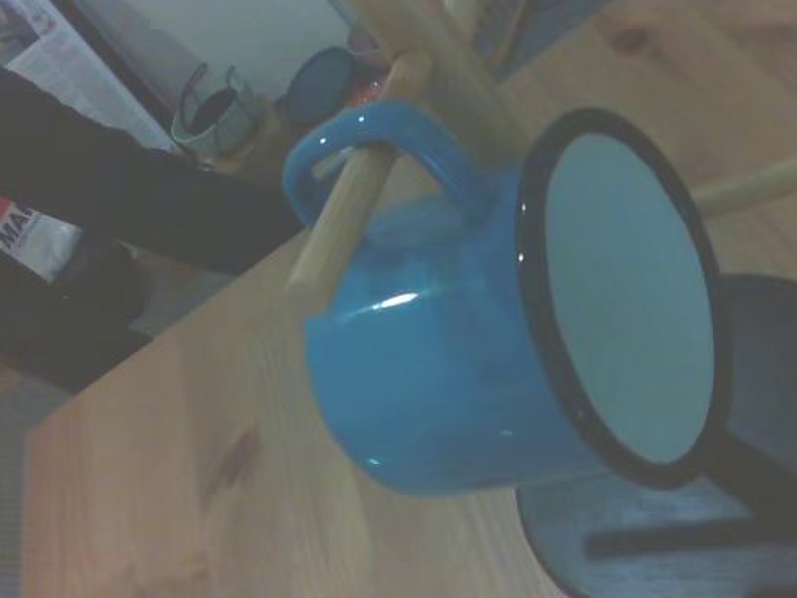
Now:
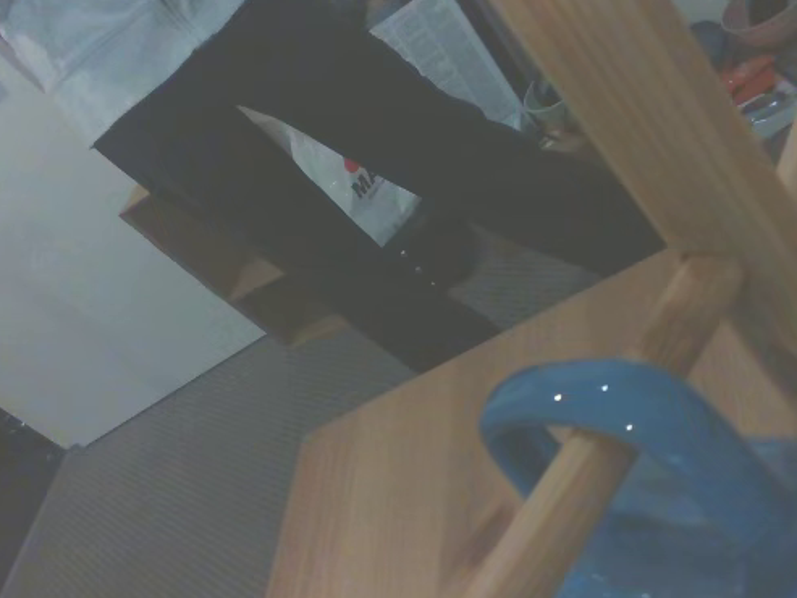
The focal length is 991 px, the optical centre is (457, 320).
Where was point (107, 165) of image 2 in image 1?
out of view
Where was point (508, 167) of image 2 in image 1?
[171, 190]
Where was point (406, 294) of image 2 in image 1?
[82, 333]
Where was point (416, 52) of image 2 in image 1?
[48, 94]
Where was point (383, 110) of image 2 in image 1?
[30, 145]
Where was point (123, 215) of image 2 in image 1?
out of view
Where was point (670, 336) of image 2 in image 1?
[397, 97]
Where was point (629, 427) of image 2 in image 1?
[387, 133]
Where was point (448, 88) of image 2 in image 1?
[89, 127]
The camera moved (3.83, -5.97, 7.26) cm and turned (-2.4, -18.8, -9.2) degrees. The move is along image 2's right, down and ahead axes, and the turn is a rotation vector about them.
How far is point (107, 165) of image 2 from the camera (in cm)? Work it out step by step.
Match in image 1: out of view, so can't triangulate
Depth by eye ≈ 235.4 cm
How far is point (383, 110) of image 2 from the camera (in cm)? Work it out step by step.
Match in image 1: (30, 145)
Lens distortion: small
Without the rotation = (30, 145) rotated by (2.4, 18.8, 9.2) degrees = (409, 80)
Parallax in y = 80 − 110 = -30 px
Pixels from centre = 80 − 320 = -240 px
Depth = (focal length × move down − pixels from centre × move ahead) ÷ parallax = (991 × (-5.97) − (-240) × 7.26) ÷ (-30) = (-5916.27 − (-1742.4)) ÷ (-30) = -4173.87 ÷ (-30) = 139.1 cm
